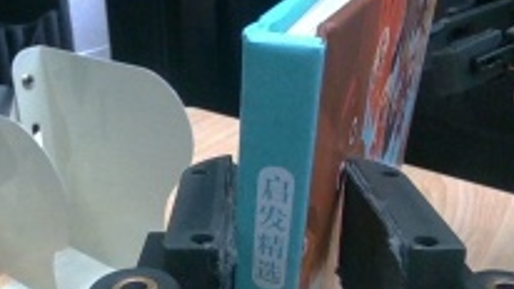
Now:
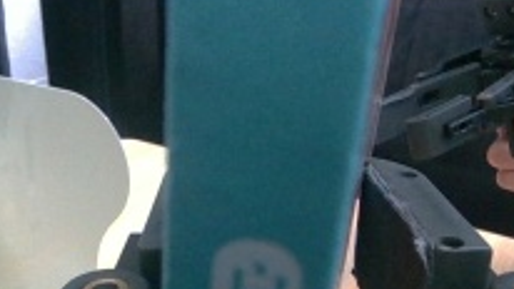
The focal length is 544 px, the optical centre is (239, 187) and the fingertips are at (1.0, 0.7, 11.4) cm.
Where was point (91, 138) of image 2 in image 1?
[158, 107]
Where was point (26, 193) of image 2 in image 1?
[101, 155]
